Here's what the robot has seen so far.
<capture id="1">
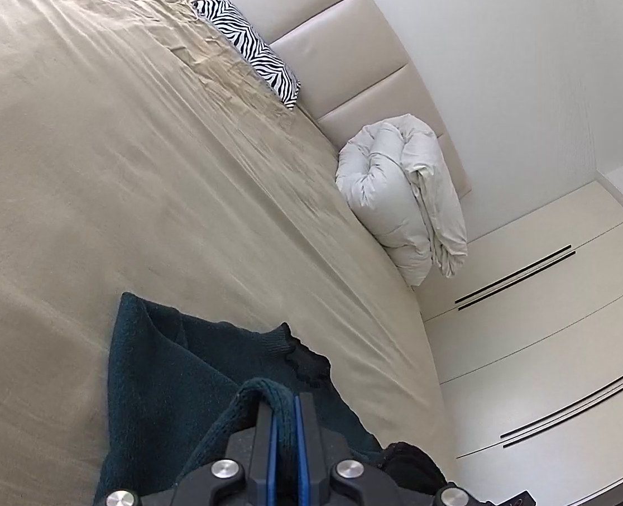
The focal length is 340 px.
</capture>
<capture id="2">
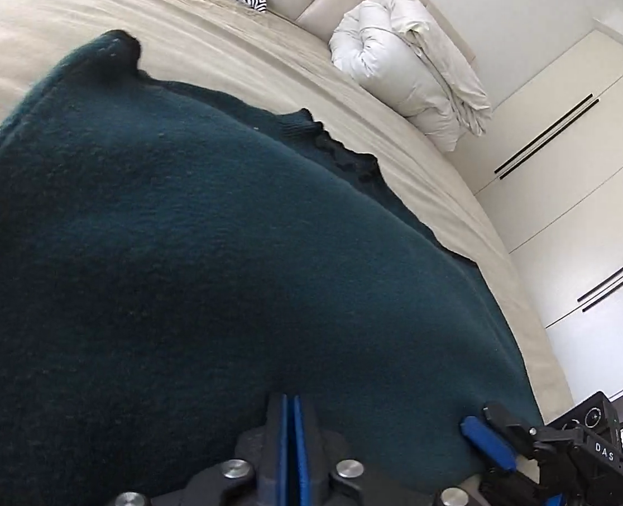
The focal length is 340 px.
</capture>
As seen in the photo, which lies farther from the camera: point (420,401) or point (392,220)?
point (392,220)
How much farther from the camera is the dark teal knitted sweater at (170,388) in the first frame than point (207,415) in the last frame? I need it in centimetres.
11.9 cm
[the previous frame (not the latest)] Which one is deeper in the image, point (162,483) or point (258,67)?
point (258,67)
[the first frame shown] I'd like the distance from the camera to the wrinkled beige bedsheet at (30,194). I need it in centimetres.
about 18.8 cm
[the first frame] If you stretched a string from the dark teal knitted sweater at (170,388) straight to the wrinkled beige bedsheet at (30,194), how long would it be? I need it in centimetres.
about 18.3 cm
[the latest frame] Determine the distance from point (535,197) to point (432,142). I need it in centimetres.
about 84.1 cm
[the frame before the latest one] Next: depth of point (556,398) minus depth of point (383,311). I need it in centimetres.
about 41.3 cm
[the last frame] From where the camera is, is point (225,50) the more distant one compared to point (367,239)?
yes
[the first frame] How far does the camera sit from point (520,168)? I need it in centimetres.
about 194.4 cm
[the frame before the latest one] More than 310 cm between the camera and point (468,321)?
no
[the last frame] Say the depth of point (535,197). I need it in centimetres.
about 163.7 cm
